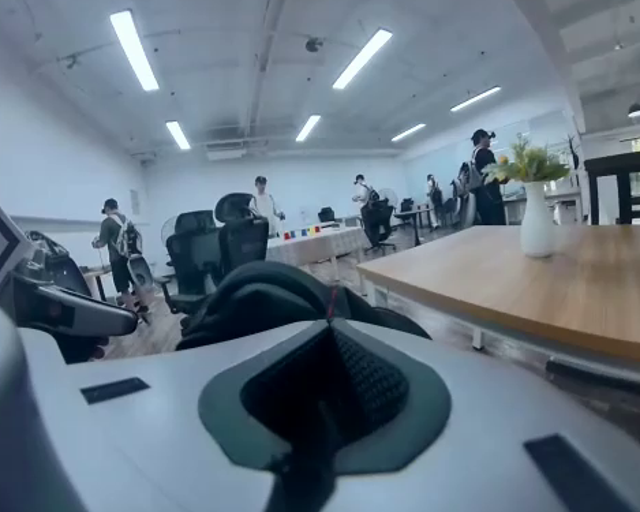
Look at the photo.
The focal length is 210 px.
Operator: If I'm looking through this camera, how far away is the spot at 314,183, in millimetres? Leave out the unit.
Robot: 5643
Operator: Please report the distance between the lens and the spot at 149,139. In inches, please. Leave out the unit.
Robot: 139.6
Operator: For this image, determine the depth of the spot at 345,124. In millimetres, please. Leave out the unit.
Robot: 5292
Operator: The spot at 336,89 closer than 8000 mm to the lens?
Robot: Yep
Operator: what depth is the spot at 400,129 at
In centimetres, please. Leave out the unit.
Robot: 559.9
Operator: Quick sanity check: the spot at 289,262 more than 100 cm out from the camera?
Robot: Yep
